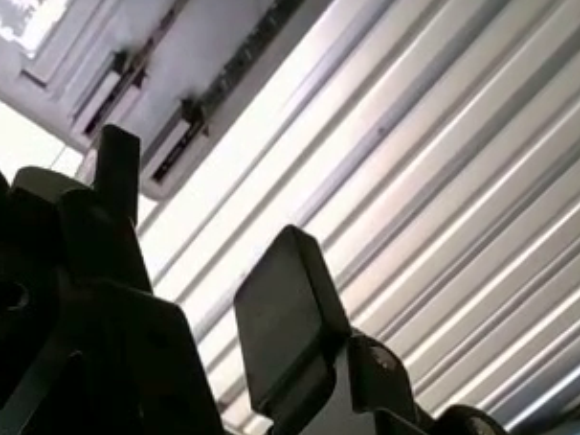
1. Range to the spot at (67, 131), in cm?
about 33.2 cm
2. What's the distance to the spot at (25, 388) from the camera position, in cm?
about 9.8 cm
3. How far into the scene is the spot at (429, 156), counting from the camera, in cm?
about 36.9 cm
4. Estimate the camera's range to the spot at (414, 359). (Unit: cm)
about 42.0 cm
